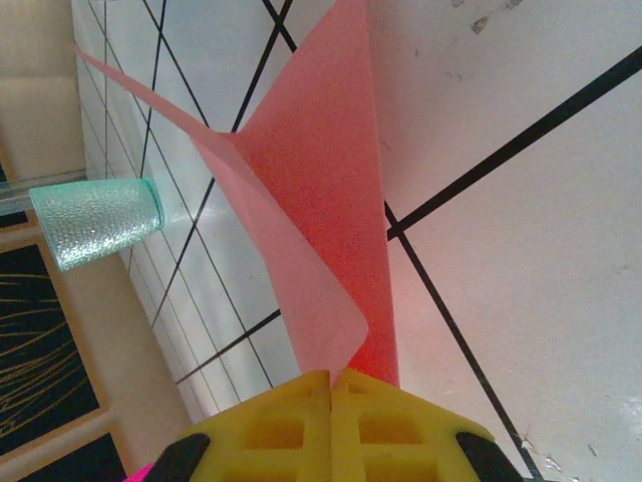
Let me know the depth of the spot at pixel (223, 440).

Approx. 62 millimeters.

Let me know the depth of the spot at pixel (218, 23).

Approx. 203 millimeters.

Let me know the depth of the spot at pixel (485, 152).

Approx. 113 millimeters.

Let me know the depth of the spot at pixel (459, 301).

Approx. 137 millimeters.

